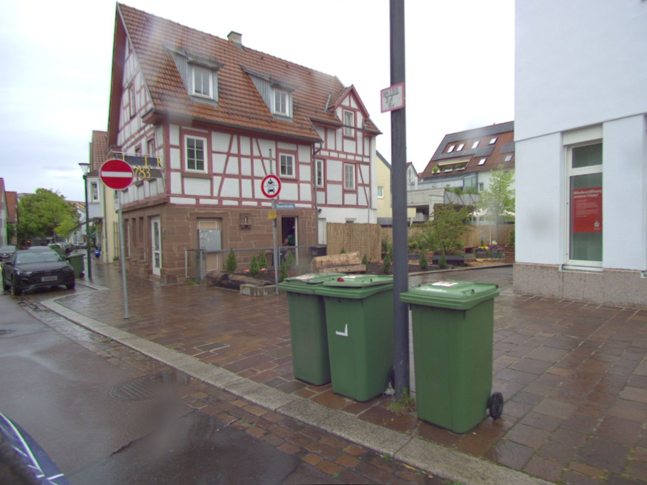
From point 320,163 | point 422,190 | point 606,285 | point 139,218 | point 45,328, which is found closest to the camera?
point 606,285

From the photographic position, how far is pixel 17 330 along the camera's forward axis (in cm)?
755

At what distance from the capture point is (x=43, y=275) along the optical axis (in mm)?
13981

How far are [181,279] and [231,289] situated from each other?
349cm

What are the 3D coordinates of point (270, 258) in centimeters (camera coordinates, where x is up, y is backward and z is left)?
(-60, -1580, 204)

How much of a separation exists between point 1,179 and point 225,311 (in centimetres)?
6802

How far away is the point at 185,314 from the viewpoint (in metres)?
14.0

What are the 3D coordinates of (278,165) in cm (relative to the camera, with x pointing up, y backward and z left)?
(306, -1667, 183)

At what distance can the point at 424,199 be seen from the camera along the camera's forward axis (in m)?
41.1

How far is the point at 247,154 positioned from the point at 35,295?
8368 millimetres

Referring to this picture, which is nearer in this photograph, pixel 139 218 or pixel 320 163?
pixel 139 218

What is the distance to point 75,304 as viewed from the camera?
34.0 feet

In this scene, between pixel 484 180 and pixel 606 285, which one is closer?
pixel 606 285

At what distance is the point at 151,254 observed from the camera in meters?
15.9

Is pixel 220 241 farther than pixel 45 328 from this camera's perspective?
Yes

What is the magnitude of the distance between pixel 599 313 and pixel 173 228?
12316 mm

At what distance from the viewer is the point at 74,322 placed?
27.1ft

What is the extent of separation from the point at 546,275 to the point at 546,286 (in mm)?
226

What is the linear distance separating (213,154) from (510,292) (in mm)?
11020

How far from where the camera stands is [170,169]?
45.5 feet

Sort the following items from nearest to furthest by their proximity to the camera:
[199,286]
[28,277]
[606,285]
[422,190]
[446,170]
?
[606,285], [199,286], [28,277], [422,190], [446,170]

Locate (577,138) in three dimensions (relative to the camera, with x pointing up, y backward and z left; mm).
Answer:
(1980, -7690, -4979)

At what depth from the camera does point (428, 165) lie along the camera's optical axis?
5056 cm
